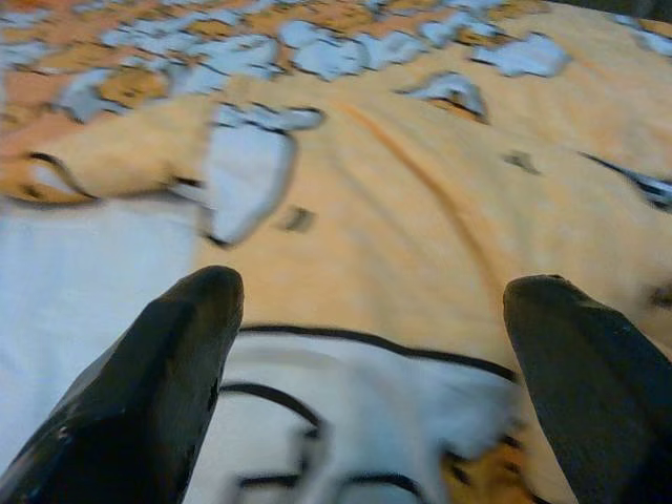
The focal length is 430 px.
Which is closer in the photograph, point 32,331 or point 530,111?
point 32,331

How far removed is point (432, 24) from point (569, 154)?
1.149 ft

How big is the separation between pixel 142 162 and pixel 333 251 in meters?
0.17

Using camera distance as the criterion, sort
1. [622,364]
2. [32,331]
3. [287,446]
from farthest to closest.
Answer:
[32,331]
[287,446]
[622,364]

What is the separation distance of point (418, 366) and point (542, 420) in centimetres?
13.9

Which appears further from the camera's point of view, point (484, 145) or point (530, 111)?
point (530, 111)

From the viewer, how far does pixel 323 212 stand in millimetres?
267

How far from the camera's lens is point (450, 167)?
29.2 cm

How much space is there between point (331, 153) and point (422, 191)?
6.9 centimetres

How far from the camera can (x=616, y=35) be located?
52.2 cm

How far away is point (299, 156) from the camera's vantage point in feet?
0.97

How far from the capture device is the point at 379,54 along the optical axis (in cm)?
49.6

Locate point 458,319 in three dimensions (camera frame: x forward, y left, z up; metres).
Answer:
(0.241, -0.067, -0.038)

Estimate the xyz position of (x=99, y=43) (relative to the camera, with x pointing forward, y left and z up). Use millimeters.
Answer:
(605, 345, 301)

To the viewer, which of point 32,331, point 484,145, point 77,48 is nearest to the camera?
point 32,331

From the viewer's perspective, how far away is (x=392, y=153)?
29.8cm

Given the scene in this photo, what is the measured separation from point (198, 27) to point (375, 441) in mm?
651

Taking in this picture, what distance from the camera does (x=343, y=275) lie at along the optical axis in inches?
9.46

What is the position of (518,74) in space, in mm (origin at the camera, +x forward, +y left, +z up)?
(439, -185, 186)

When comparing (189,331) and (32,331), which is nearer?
(189,331)

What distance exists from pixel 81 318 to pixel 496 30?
1.836 feet

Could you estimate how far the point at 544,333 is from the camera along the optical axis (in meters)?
0.09

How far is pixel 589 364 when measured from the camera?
70mm
